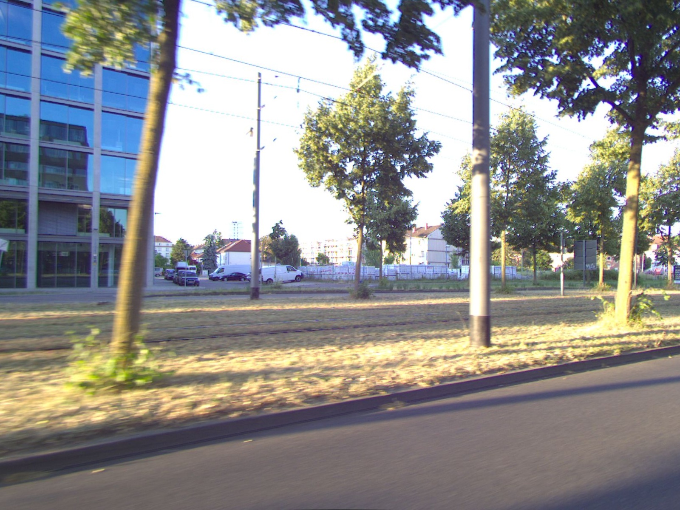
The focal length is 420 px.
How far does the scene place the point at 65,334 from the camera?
8.00m

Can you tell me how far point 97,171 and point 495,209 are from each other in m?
30.7

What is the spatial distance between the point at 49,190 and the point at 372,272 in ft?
104

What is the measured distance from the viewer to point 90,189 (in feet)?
112

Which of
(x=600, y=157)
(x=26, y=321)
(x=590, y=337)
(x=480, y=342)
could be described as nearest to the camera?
(x=480, y=342)

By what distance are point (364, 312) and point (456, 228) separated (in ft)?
92.4

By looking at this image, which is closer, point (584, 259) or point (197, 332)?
point (197, 332)

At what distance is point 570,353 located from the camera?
20.8ft

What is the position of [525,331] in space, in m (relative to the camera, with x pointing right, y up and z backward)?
(4.07, -1.61, -9.16)

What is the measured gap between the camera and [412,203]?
33068 millimetres

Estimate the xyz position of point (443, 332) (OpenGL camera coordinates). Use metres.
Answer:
(2.20, -1.57, -8.82)

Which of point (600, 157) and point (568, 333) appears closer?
point (568, 333)

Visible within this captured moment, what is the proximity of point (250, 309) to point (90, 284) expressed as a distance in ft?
89.4

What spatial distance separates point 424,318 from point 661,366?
17.8 feet

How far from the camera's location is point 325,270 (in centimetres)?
4972

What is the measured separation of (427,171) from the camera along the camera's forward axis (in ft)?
65.0

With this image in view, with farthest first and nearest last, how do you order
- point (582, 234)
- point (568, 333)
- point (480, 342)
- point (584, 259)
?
point (582, 234) → point (584, 259) → point (568, 333) → point (480, 342)

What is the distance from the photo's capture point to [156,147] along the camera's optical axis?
4519mm

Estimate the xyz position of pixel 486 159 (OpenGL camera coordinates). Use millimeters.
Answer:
(2392, 1496, -6819)

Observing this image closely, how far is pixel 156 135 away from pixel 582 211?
29.9 metres

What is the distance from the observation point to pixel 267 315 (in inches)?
439

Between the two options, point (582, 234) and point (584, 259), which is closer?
point (584, 259)

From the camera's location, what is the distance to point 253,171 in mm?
16434
